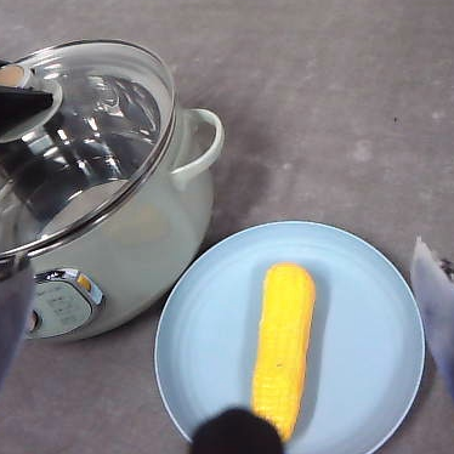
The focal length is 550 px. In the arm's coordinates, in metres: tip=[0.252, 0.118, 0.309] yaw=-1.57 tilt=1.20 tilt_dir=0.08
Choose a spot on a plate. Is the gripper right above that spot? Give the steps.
Plate: pixel (365, 352)
Spot straight below the gripper: below the picture
Error right in the picture ≈ 0.051 m
Error up in the picture ≈ 0.120 m
Picture right, in the arm's axes = (cos(yaw), sin(yaw)) = (cos(-1.57), sin(-1.57)) = (0.001, -1.000)
Picture up, in the arm's axes = (-sin(yaw), cos(yaw)) = (1.000, 0.001)
Move = error right * picture right + error up * picture up = 0.051 * (0.001, -1.000) + 0.120 * (1.000, 0.001) = (0.120, -0.051) m
Target = tip + move = (0.252, 0.118) + (0.120, -0.051) = (0.372, 0.067) m
Length of the move = sqrt(0.120^2 + (-0.051)^2) = 0.130 m
Lined up (within 0.02 m)? 0.130 >= 0.02, so no
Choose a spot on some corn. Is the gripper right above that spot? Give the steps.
Corn: pixel (289, 290)
Spot straight below the gripper: below the picture
Error right in the picture ≈ 0.001 m
Error up in the picture ≈ 0.156 m
Picture right, in the arm's axes = (cos(yaw), sin(yaw)) = (cos(-1.57), sin(-1.57)) = (0.001, -1.000)
Picture up, in the arm's axes = (-sin(yaw), cos(yaw)) = (1.000, 0.001)
Move = error right * picture right + error up * picture up = 0.001 * (0.001, -1.000) + 0.156 * (1.000, 0.001) = (0.156, -0.001) m
Target = tip + move = (0.252, 0.118) + (0.156, -0.001) = (0.408, 0.117) m
Length of the move = sqrt(0.156^2 + (-0.001)^2) = 0.156 m
Lined up (within 0.02 m)? 0.156 >= 0.02, so no
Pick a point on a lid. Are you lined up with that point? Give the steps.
Lid: pixel (22, 191)
Spot straight below the gripper: below the picture
Error right in the picture ≈ -0.246 m
Error up in the picture ≈ 0.290 m
Picture right, in the arm's axes = (cos(yaw), sin(yaw)) = (cos(-1.57), sin(-1.57)) = (0.001, -1.000)
Picture up, in the arm's axes = (-sin(yaw), cos(yaw)) = (1.000, 0.001)
Move = error right * picture right + error up * picture up = -0.246 * (0.001, -1.000) + 0.290 * (1.000, 0.001) = (0.290, 0.246) m
Target = tip + move = (0.252, 0.118) + (0.290, 0.246) = (0.542, 0.364) m
Length of the move = sqrt(0.290^2 + 0.246^2) = 0.380 m
Lined up (within 0.02 m)? 0.380 >= 0.02, so no
